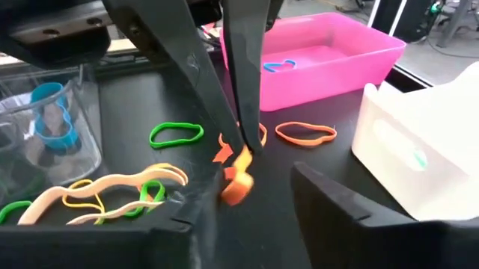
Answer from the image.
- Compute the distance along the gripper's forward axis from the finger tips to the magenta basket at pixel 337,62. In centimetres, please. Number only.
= 25.5
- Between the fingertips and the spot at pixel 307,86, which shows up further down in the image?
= the fingertips
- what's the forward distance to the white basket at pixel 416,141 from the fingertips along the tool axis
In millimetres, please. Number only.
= 89
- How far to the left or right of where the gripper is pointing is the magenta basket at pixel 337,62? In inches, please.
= right 5.0
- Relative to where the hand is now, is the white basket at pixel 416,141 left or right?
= right
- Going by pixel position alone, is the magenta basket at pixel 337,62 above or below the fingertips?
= above
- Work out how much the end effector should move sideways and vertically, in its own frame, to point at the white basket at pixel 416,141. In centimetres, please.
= right 13.7, down 2.1
